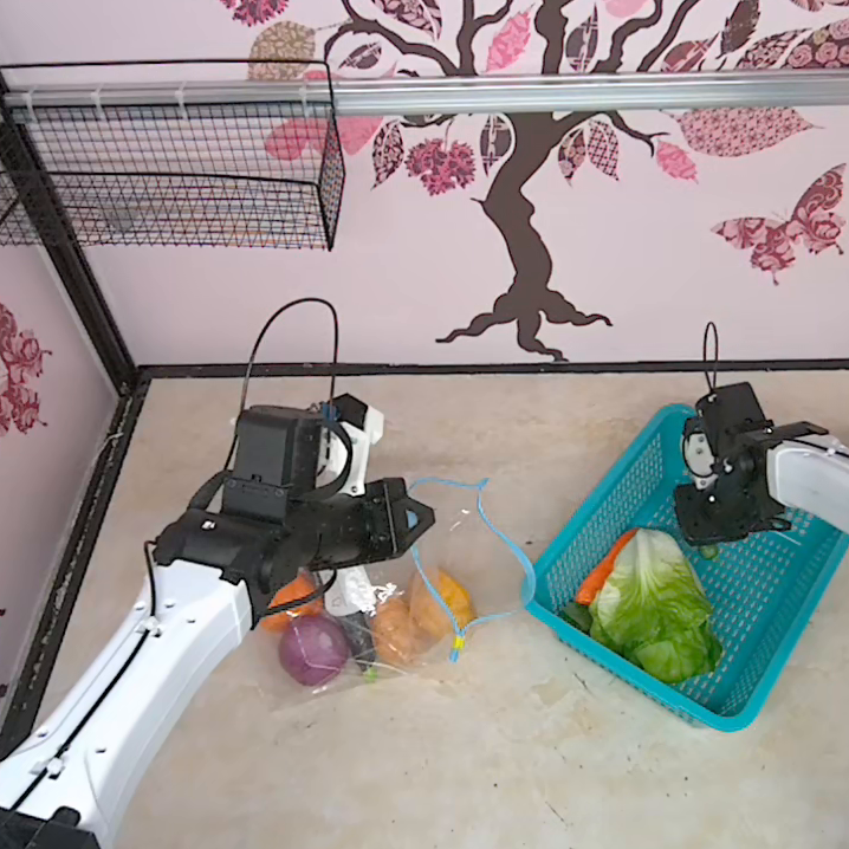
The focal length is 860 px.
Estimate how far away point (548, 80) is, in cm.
96.1
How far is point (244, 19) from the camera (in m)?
0.90
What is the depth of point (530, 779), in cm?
87.7
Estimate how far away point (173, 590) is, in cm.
54.4
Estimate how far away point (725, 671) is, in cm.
94.6
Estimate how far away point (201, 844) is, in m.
0.84
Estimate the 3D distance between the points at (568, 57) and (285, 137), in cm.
32.3
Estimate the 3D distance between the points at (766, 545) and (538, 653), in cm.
31.7
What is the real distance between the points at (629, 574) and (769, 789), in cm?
25.5
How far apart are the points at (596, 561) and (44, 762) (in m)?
0.66
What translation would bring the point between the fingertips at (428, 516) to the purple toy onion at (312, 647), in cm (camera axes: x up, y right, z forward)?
-14.4, -12.8, 8.0
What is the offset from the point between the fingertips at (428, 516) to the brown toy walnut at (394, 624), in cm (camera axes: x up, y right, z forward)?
-12.3, -4.4, 9.5
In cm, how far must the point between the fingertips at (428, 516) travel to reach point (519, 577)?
11.9
